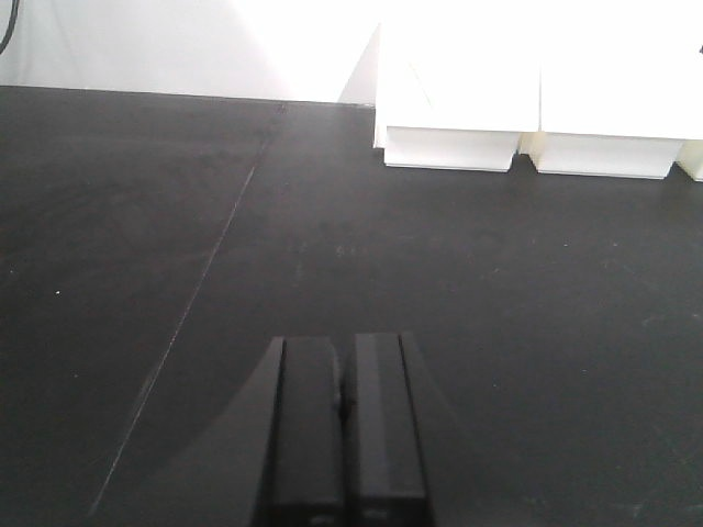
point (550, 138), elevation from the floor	4.4 cm
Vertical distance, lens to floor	23.8 cm
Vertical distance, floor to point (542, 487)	0.0 cm
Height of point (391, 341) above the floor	16.4 cm
